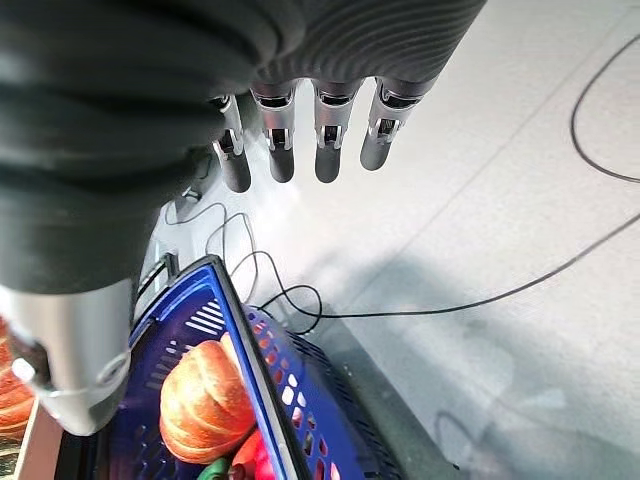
point column 594, row 381 depth:
42.8 centimetres
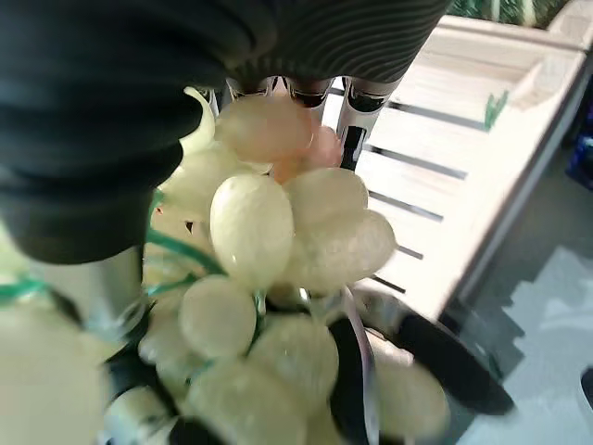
point column 111, row 264 depth:
7.0 centimetres
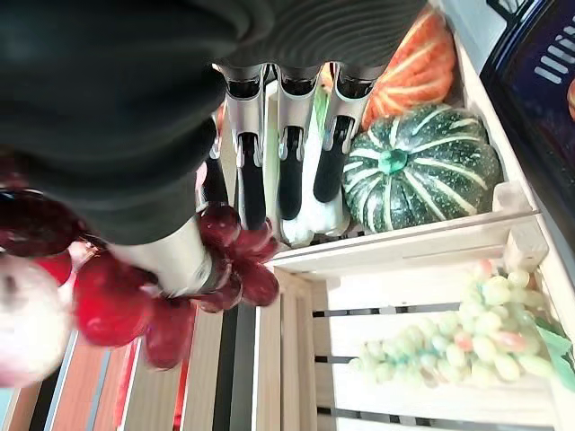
point column 530, row 224 depth:
30.8 centimetres
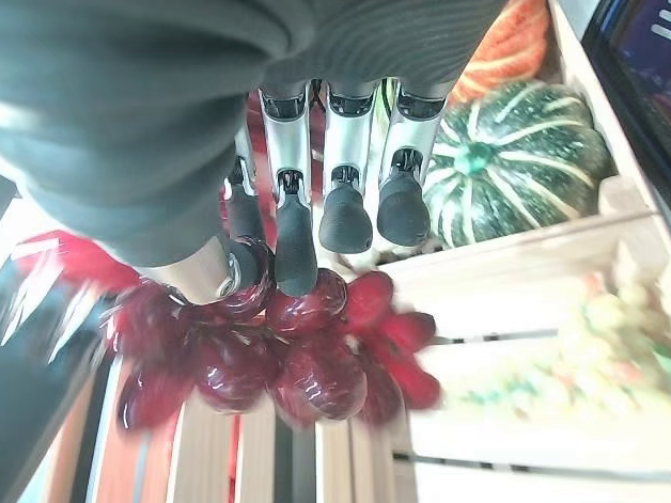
point column 285, row 257 depth:
10.9 centimetres
